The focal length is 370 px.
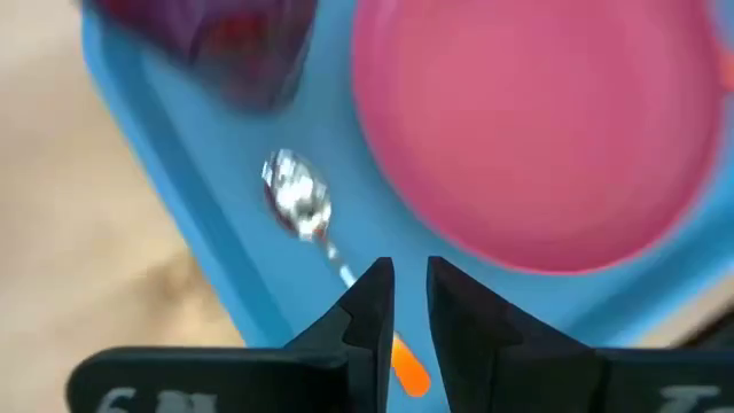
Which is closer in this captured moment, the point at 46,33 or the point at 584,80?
the point at 46,33

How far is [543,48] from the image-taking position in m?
0.28

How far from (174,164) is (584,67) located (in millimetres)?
299

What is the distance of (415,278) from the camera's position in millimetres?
259

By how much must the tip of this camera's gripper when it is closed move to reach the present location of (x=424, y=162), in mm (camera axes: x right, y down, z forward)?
(26, -51, 137)

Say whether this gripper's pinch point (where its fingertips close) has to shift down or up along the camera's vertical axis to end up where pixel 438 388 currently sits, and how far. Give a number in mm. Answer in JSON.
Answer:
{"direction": "down", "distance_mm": 107}

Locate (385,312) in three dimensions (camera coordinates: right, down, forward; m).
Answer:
(0.003, 0.023, 0.082)

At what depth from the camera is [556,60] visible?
0.917 feet

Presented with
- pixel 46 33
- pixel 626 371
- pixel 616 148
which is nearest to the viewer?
pixel 626 371

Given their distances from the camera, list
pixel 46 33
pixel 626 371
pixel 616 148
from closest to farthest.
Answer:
pixel 626 371
pixel 46 33
pixel 616 148

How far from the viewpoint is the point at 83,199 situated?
219 mm

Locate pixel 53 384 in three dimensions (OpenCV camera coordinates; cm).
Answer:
(-18.7, 10.3, 21.7)

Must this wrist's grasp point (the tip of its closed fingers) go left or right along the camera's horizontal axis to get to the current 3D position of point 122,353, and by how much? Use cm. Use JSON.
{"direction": "left", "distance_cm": 3.4}

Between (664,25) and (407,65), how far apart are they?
0.641ft

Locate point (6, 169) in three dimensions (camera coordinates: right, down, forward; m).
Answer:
(-0.209, -0.023, 0.211)

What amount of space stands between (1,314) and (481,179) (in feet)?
1.00

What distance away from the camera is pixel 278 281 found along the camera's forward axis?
242 millimetres

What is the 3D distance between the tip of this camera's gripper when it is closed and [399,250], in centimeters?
14.8

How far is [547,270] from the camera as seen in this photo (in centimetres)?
23.5

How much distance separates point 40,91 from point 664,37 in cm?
41.7

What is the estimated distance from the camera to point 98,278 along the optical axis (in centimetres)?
22.0

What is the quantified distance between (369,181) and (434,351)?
12.8 cm

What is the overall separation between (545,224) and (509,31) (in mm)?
144

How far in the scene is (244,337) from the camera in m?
0.22

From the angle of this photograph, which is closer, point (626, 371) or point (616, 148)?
point (626, 371)

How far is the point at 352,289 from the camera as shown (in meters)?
0.08
